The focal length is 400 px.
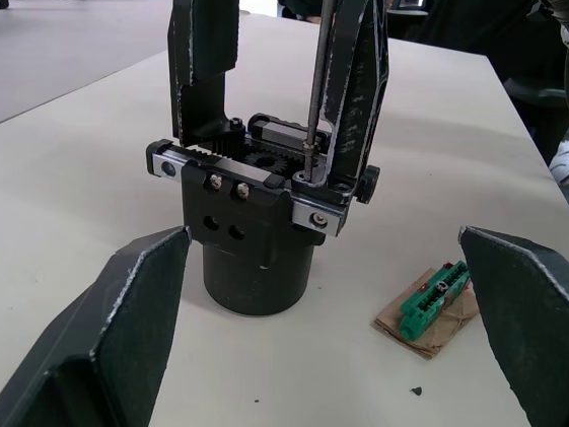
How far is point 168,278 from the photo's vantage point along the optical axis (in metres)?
0.085

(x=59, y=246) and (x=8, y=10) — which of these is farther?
(x=8, y=10)

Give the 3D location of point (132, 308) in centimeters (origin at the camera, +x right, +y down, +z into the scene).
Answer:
(-2.5, 1.6, 6.7)

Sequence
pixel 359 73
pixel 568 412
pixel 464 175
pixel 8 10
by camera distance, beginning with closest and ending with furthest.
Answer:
1. pixel 568 412
2. pixel 359 73
3. pixel 464 175
4. pixel 8 10

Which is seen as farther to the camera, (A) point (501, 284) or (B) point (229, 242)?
(B) point (229, 242)

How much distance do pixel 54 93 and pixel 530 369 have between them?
1.217 feet

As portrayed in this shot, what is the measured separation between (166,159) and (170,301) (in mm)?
72

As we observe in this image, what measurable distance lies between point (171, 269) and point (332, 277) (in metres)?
0.115

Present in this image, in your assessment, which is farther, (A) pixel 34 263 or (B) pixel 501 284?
(A) pixel 34 263

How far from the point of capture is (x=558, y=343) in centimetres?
6.5

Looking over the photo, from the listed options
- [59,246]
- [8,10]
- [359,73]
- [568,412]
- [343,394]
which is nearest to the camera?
[568,412]

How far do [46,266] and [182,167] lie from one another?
86mm

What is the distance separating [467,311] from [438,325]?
0.75 inches

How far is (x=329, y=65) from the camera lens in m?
0.110

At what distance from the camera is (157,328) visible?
78 mm

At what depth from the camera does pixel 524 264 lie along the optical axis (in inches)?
2.87

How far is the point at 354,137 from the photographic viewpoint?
12.1cm

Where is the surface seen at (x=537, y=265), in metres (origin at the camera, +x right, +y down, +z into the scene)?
(0.046, 0.009, 0.070)

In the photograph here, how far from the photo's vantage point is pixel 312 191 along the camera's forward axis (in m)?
0.129

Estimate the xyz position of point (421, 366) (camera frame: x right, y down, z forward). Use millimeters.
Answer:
(54, 60, 154)

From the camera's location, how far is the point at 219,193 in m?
0.127

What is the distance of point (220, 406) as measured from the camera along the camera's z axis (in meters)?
0.133

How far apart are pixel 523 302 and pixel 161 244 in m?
0.072
